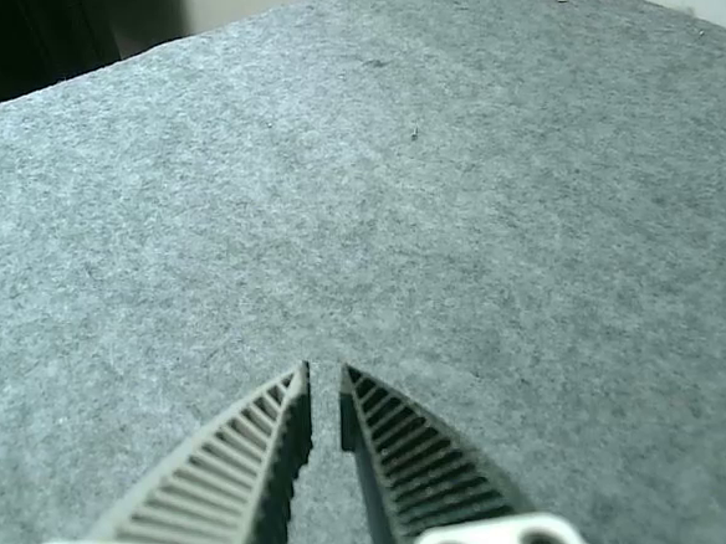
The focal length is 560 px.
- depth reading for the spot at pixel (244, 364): 21.3 centimetres
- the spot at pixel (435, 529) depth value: 8.0 centimetres
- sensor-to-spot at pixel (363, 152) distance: 29.6 centimetres
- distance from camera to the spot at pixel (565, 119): 31.1 centimetres
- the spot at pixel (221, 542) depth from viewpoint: 8.1 centimetres
